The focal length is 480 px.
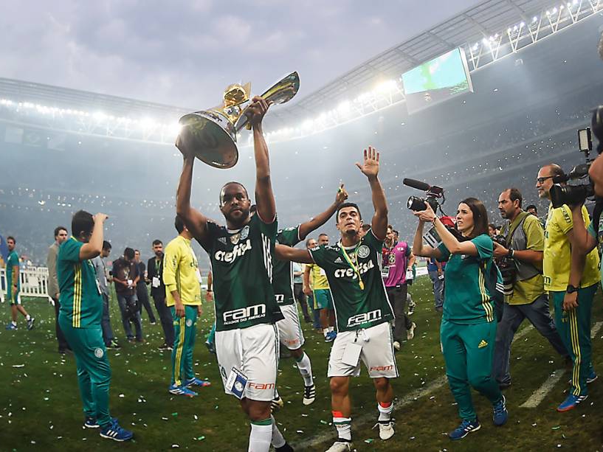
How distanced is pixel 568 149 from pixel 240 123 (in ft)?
109

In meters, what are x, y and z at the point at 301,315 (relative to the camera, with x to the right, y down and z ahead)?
(0.00, 2.49, 13.36)

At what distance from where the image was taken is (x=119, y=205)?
4738cm

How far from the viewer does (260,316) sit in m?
3.34

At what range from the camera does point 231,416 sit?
5.29m

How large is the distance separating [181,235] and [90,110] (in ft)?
115

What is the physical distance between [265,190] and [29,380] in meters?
5.11

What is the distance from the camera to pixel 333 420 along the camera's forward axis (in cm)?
410

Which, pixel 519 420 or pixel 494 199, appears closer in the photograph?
pixel 519 420

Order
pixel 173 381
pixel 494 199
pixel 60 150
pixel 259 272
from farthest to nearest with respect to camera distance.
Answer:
pixel 60 150
pixel 494 199
pixel 173 381
pixel 259 272

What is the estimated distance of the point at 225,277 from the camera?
345cm

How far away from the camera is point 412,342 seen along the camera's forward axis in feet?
27.1

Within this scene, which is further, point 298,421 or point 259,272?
point 298,421

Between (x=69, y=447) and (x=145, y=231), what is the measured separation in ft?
146

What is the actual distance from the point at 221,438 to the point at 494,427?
254cm

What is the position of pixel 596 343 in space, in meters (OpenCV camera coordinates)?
(3.60, 1.44, 5.97)

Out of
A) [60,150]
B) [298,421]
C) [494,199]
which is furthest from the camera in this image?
[60,150]

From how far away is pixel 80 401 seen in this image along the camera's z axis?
558 cm

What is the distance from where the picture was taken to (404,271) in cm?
835

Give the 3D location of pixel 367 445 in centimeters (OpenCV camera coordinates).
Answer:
(58, 193, 422)

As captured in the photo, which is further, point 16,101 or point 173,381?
point 16,101

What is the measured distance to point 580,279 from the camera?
3.99 m

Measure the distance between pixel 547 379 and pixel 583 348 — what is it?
45.9 inches
